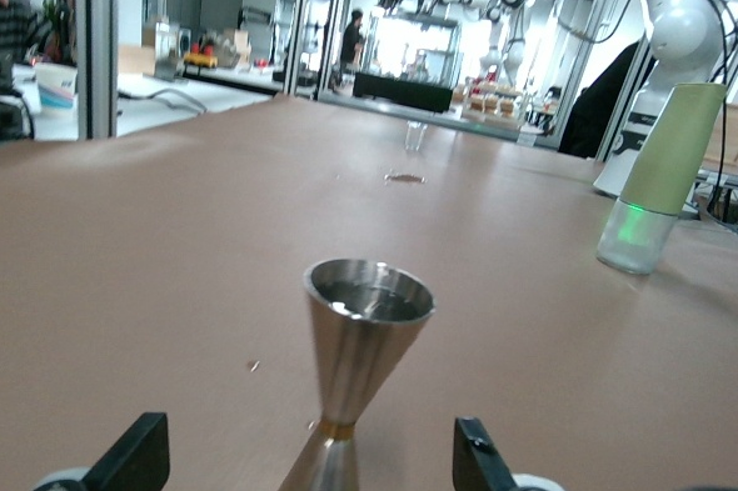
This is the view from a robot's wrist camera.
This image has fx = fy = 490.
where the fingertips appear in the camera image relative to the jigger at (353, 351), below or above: below
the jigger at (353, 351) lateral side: right
